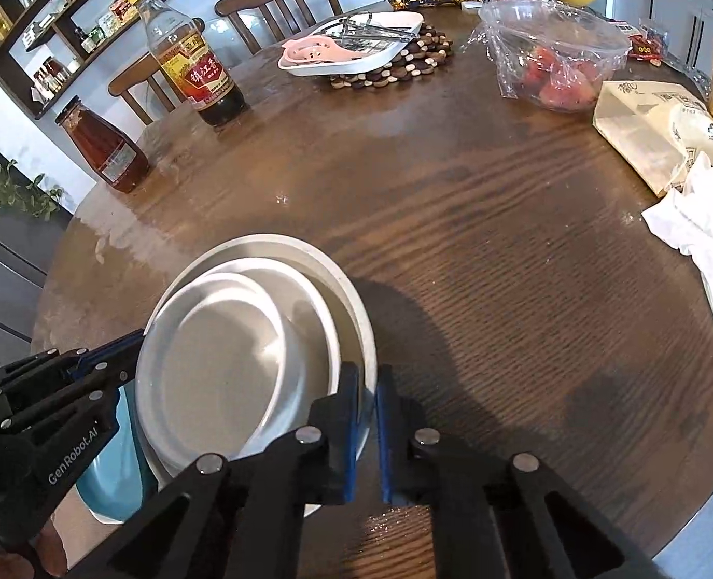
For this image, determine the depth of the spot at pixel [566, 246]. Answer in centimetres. Somewhere near 16.0 cm.
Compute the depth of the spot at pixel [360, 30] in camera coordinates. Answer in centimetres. I'd estimate 27.1 cm.
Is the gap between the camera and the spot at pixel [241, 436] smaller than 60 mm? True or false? false
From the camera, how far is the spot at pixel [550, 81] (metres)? The camera is 0.167 m from the spot at pixel [550, 81].
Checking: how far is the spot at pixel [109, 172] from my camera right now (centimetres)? 33.8 cm, roughly.
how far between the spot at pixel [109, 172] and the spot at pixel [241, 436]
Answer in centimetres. The distance is about 43.8 cm.
